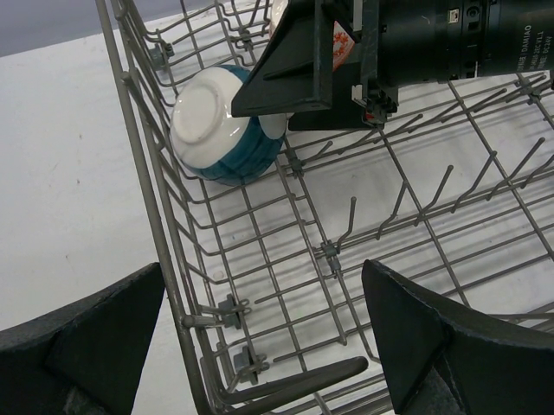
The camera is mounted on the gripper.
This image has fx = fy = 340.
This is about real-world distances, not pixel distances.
Between point (x=177, y=84) and point (x=222, y=217), the distance is 186 mm.
Measured from the camera, point (x=222, y=217) is 374 mm away.
In this photo, of point (x=177, y=84) and point (x=538, y=396), the more distant one is point (x=177, y=84).
The depth at point (x=126, y=326) is 109 mm.
Point (x=538, y=396) and point (x=260, y=198) sit about 334 mm from each other.
